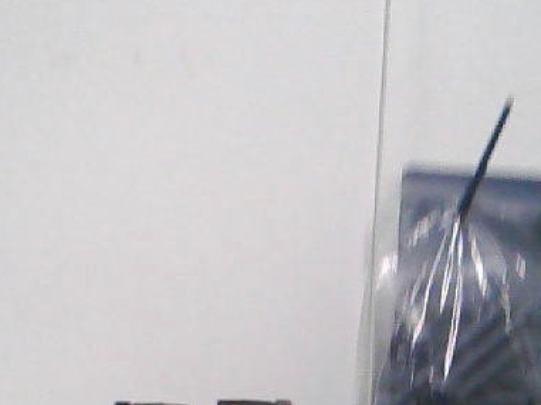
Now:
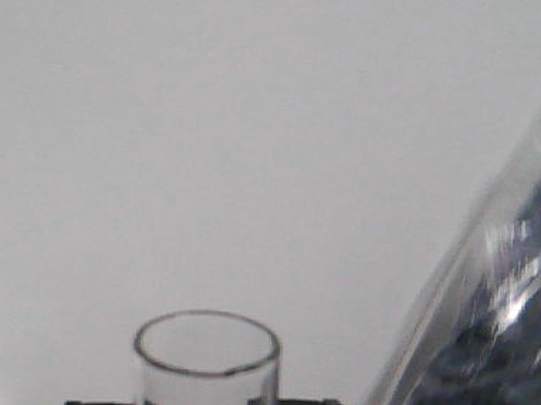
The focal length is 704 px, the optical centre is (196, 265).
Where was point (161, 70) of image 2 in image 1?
[124, 213]
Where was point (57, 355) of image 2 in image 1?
out of view
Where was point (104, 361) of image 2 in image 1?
out of view
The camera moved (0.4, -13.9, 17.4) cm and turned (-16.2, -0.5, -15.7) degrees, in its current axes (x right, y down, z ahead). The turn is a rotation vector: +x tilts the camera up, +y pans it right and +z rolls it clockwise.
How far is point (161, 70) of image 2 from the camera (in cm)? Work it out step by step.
In image 1: (124, 213)
Lens distortion: small
With the camera's turn undone = (124, 213) rotated by (16.2, 0.5, 15.7) degrees = (172, -13)
Shift in y = -13 - 70 = -83 px
Pixels from centre = -13 - 265 = -278 px
Depth = (focal length * move down - pixels from centre * move ahead) / shift = (704 * (-13.9) - (-278) * 17.4) / (-83) = (-9785.6 - (-4837.2)) / (-83) = -4948.4 / (-83) = 59.6 cm
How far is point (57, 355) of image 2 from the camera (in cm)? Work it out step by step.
In image 1: out of view, so can't triangulate
Estimated depth: about 64.9 cm
